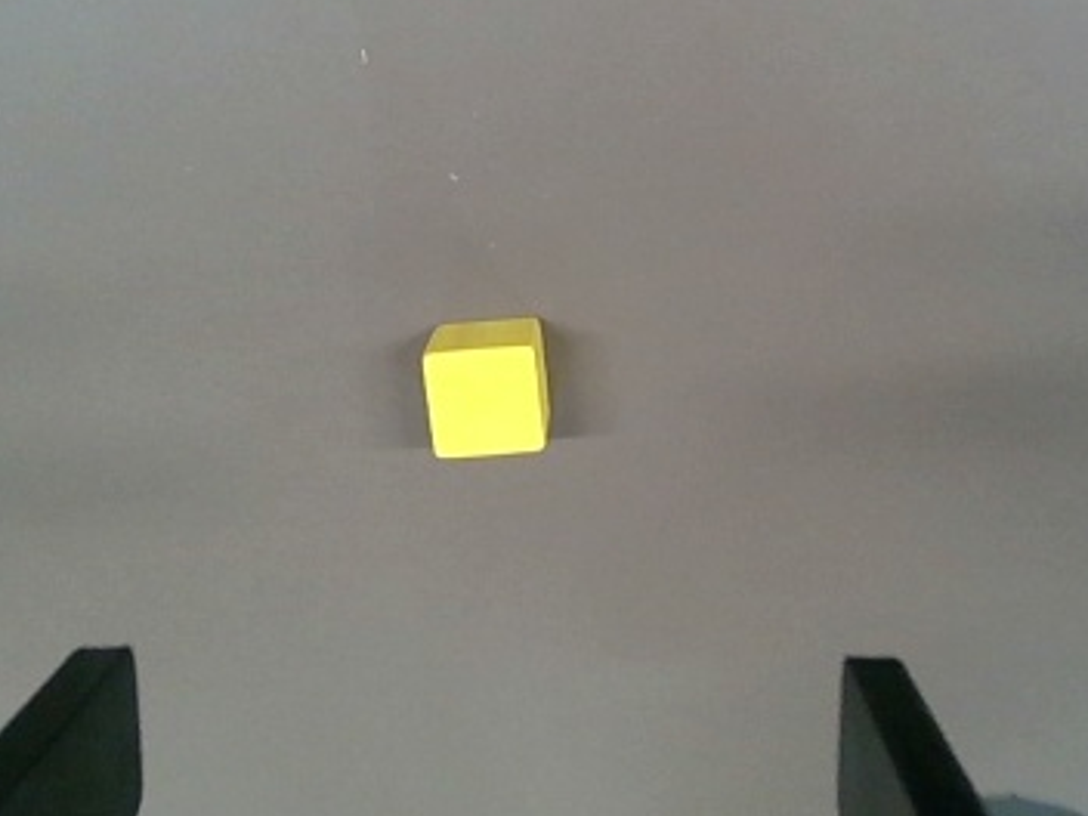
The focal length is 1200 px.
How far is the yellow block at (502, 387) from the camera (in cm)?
52.3
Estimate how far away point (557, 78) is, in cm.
53.5
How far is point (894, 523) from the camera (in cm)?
57.8
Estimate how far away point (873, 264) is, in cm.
55.1
